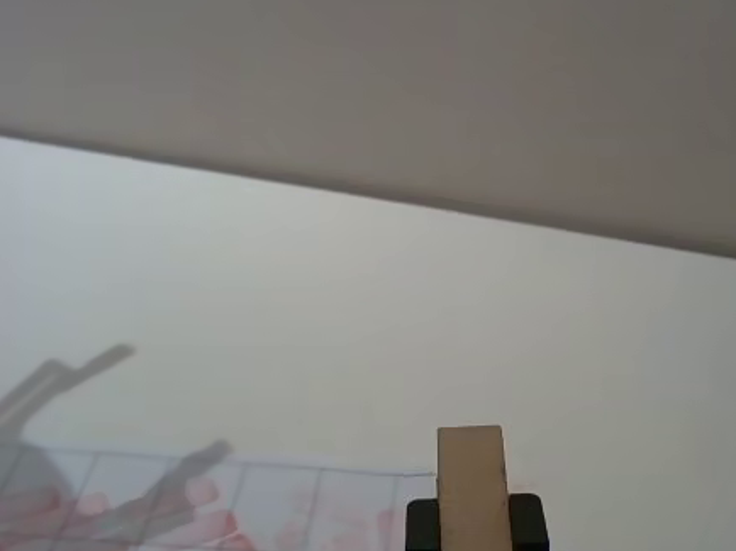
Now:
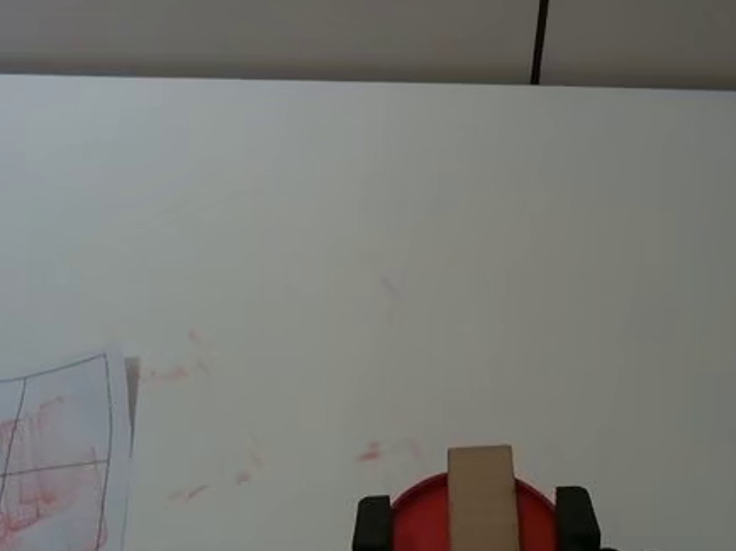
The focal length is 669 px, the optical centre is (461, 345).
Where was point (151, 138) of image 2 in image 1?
[489, 277]
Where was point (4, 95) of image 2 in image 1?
[370, 220]
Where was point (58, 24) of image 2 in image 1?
[410, 166]
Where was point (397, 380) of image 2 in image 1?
[703, 542]
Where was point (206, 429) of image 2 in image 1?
out of view
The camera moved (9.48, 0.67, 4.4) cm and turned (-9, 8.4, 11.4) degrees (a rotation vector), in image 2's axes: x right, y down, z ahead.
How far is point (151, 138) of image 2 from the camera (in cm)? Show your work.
Same point in image 1: (489, 277)
Lens distortion: small
Corrected for the turn = (489, 277) rotated by (9, -8.4, -11.4) degrees = (365, 173)
Parallax in x = 365 - 151 = 214 px
Pixels from centre = 365 - 461 = -96 px
Depth = (focal length * move right - pixels from centre * move ahead) / parallax = (669 * 9.48 - (-96) * 4.4) / 214 = (6342.12 - (-422.4)) / 214 = 6764.52 / 214 = 31.6 cm
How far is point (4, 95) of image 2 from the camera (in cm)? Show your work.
Same point in image 1: (370, 220)
Lens distortion: small
Corrected for the turn = (370, 220) rotated by (9, -8.4, -11.4) degrees = (226, 134)
Parallax in x = 226 - 4 = 222 px
Pixels from centre = 226 - 461 = -235 px
Depth = (focal length * move right - pixels from centre * move ahead) / parallax = (669 * 9.48 - (-235) * 4.4) / 222 = (6342.12 - (-1034)) / 222 = 7376.12 / 222 = 33.2 cm
